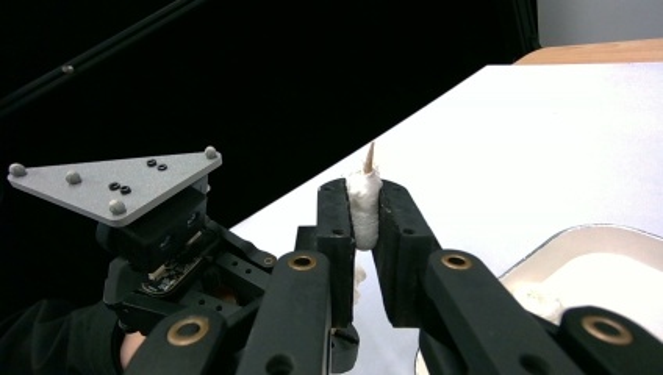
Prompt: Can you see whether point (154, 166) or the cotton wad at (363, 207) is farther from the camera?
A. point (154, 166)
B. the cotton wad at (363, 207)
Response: A

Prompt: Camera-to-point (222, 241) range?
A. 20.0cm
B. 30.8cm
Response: A

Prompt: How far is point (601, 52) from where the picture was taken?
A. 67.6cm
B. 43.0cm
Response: B

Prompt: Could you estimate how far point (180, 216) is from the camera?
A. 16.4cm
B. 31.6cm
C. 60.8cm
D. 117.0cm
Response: A

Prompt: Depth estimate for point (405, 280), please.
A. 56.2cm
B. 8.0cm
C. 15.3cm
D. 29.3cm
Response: B

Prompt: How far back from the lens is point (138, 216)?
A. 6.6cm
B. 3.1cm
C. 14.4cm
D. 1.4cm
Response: C

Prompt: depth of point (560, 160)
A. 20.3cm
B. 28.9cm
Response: B

